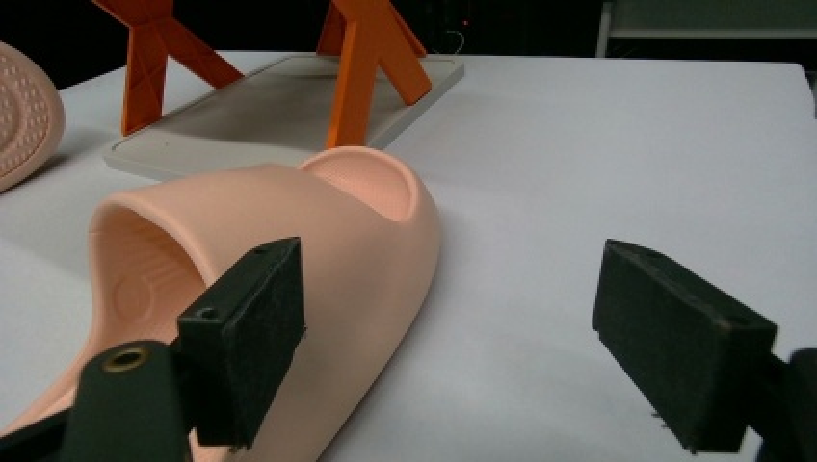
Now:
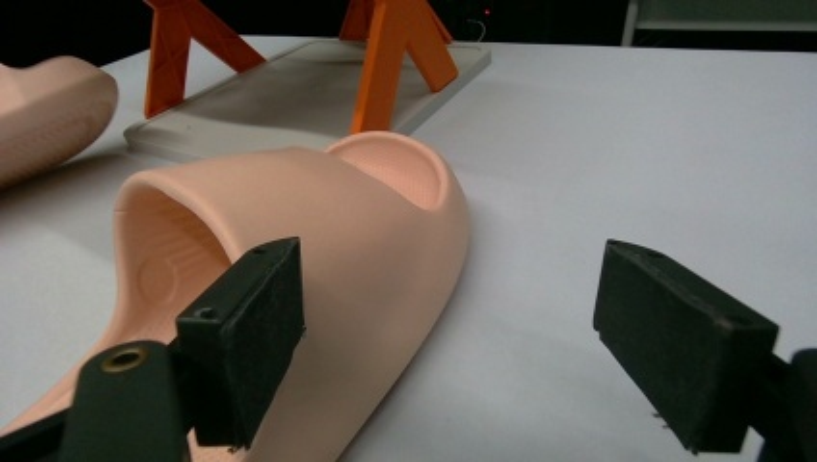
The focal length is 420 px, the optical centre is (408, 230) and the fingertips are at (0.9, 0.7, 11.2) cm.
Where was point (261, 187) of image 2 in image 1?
[233, 205]
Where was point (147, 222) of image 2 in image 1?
[122, 241]
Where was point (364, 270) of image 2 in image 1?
[336, 281]
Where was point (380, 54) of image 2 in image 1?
[353, 70]
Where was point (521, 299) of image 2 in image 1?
[495, 303]
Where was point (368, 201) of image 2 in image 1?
[341, 215]
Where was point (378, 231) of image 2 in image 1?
[349, 244]
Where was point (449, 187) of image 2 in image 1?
[420, 199]
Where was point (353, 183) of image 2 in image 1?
[325, 199]
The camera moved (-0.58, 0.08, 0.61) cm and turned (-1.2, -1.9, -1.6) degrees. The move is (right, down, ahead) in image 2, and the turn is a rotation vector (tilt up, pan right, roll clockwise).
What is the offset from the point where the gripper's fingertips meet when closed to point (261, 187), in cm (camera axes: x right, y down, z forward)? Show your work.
In image 1: (233, 205)
Lens distortion: small
With the camera's turn undone = (233, 205) rotated by (1.2, 1.9, 1.6) degrees = (250, 192)
Parallax in x = 250 - 261 = -11 px
Pixels from centre = 250 - 408 = -158 px
Depth = (focal length * move right - pixels from centre * move ahead) / parallax = (420 * (-0.58) - (-158) * 0.61) / (-11) = (-243.6 - (-96.38)) / (-11) = -147.22 / (-11) = 13.4 cm
Right of the camera = (x - centre x) * depth / focal length = (261 - 408) * 13.4 / 420 = -4.7 cm
Down from the camera = (y - centre y) * depth / focal length = (187 - 230) * 13.4 / 420 = -1.4 cm
From the fingertips = (right, down, depth) - fingertips = (-4.7, -1.4, 13.4) - (0.9, 0.7, 11.2) = (-5.6, -2.1, 2.2) cm
If I closed now, would that point be between the fingertips? no
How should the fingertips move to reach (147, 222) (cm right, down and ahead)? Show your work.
In image 1: (122, 241)
Lens distortion: small
With the camera's turn undone = (122, 241) rotated by (1.2, 1.9, 1.6) degrees = (142, 224)
Parallax in x = 142 - 147 = -5 px, too small to triangulate
Depth ~ 15.1 cm
Right of the camera = (x - centre x) * depth / focal length = (147 - 408) * 15.1 / 420 = -9.4 cm
Down from the camera = (y - centre y) * depth / focal length = (222 - 230) * 15.1 / 420 = -0.3 cm
From the fingertips = (right, down, depth) - fingertips = (-9.4, -0.3, 15.1) - (0.9, 0.7, 11.2) = (-10.3, -1.0, 3.9) cm
If I closed now, would that point be between the fingertips? no
